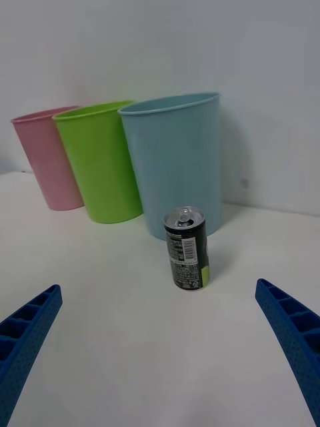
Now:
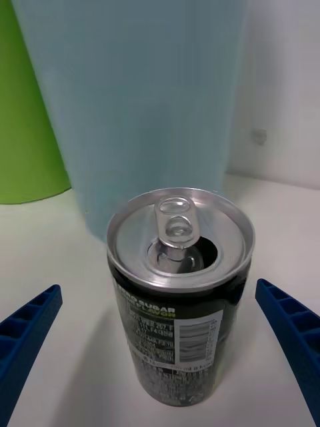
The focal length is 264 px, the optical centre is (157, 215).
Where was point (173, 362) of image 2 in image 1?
[183, 260]
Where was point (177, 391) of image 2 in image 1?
[187, 278]
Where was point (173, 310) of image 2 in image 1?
[180, 235]
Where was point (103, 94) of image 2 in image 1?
[161, 174]
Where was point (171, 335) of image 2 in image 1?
[181, 246]
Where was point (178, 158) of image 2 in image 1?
[192, 197]
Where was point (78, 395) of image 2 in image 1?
[151, 288]
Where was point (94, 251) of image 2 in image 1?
[155, 242]
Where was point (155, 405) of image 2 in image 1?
[180, 290]
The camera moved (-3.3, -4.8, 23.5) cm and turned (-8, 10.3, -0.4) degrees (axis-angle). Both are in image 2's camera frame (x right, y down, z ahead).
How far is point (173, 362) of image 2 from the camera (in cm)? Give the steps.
Match in image 1: (183, 260)
Lens distortion: small
With the camera's turn undone = (183, 260) rotated by (8, -10.3, 0.4) degrees = (135, 223)
Disparity in y = 223 - 362 = -139 px
Pixels from centre = 223 - 215 = 8 px
Depth = (focal length * move down - pixels from centre * move ahead) / disparity = (264 * (-4.8) - 8 * 23.5) / (-139) = (-1267.2 - 188) / (-139) = -1455.2 / (-139) = 10.5 cm
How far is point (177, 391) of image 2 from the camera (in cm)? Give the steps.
Match in image 1: (187, 278)
Lens distortion: small
With the camera's turn undone = (187, 278) rotated by (8, -10.3, 0.4) degrees = (139, 240)
Disparity in y = 240 - 391 = -151 px
Pixels from centre = 240 - 215 = 25 px
Depth = (focal length * move down - pixels from centre * move ahead) / disparity = (264 * (-4.8) - 25 * 23.5) / (-151) = (-1267.2 - 587.5) / (-151) = -1854.7 / (-151) = 12.3 cm
